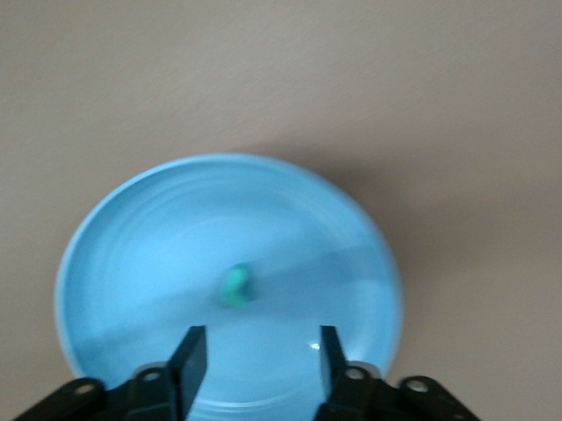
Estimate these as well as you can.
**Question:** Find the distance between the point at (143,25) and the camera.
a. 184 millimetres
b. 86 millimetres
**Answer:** a.

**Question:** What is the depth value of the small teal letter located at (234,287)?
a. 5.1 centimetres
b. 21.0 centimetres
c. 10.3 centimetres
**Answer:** b.

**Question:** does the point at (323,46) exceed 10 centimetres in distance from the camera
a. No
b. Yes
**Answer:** b.

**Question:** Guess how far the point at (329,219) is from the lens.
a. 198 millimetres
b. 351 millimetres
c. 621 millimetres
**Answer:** a.

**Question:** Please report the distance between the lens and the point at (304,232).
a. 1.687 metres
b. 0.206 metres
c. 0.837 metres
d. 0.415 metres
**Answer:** b.

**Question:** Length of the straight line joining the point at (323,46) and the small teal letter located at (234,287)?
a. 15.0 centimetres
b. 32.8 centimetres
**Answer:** a.

